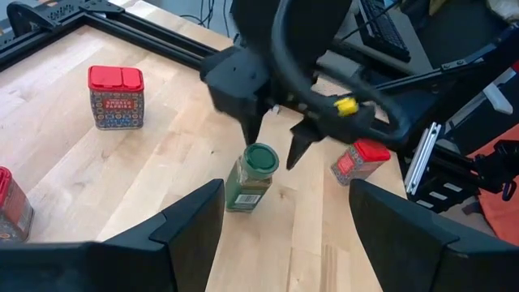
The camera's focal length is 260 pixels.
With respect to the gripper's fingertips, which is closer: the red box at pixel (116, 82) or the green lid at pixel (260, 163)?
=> green lid
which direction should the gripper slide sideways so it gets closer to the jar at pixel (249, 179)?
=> left
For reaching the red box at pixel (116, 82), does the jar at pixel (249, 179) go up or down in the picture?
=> up
